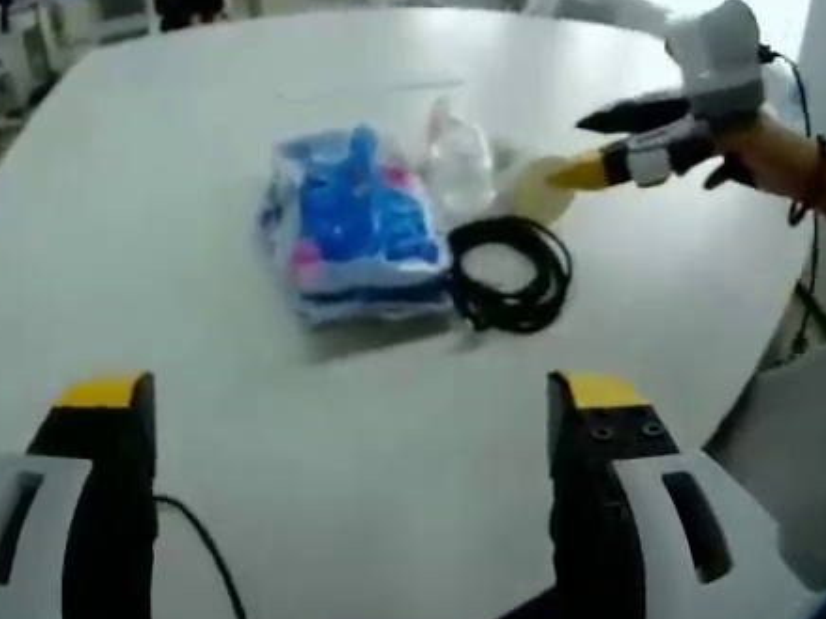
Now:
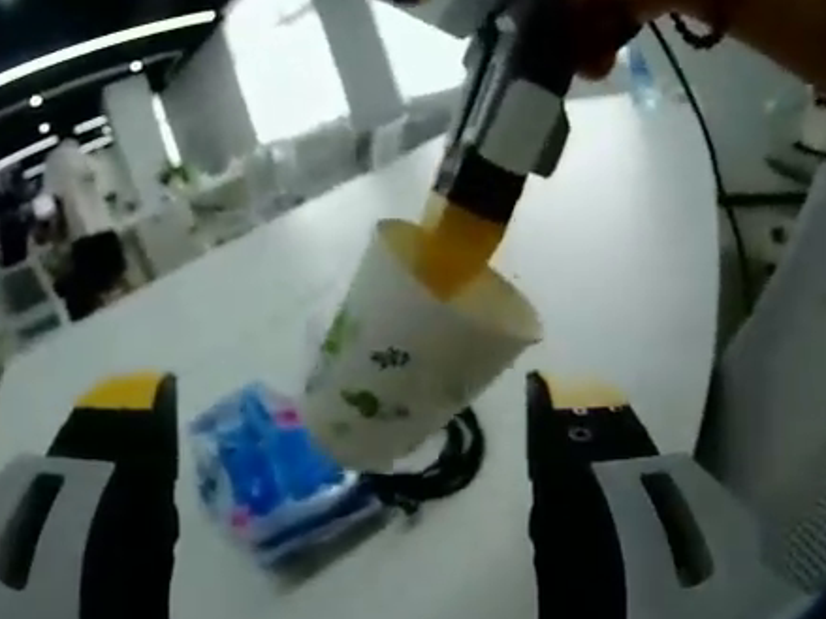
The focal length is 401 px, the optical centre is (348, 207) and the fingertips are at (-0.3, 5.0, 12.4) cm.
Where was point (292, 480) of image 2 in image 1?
[388, 235]
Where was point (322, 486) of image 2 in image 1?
[413, 258]
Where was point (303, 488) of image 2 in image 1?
[393, 250]
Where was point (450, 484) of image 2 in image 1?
[520, 324]
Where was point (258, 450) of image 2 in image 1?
[354, 193]
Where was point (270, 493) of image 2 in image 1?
[354, 240]
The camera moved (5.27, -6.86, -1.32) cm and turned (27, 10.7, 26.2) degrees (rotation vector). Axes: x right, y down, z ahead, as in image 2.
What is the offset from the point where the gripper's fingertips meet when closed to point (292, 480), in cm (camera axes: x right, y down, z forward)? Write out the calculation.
Match in image 1: (388, 235)
Lens distortion: too large to triangulate
Estimated depth ≈ 23.8 cm
Right of the camera ≈ -4.1 cm
Down from the camera ≈ 19.7 cm
Offset = (right, down, depth) − fingertips = (-4.1, 19.7, 23.8) − (-0.3, 5.0, 12.4) = (-3.8, 14.7, 11.4) cm
If I closed now, would that point be between the fingertips? no
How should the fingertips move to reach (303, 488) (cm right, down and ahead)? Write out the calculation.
Match in image 1: (393, 250)
Lens distortion: too large to triangulate
Estimated depth ≈ 23.4 cm
Right of the camera ≈ -3.2 cm
Down from the camera ≈ 20.1 cm
Offset = (right, down, depth) − fingertips = (-3.2, 20.1, 23.4) − (-0.3, 5.0, 12.4) = (-2.9, 15.1, 11.0) cm
If I closed now, would that point be between the fingertips? no
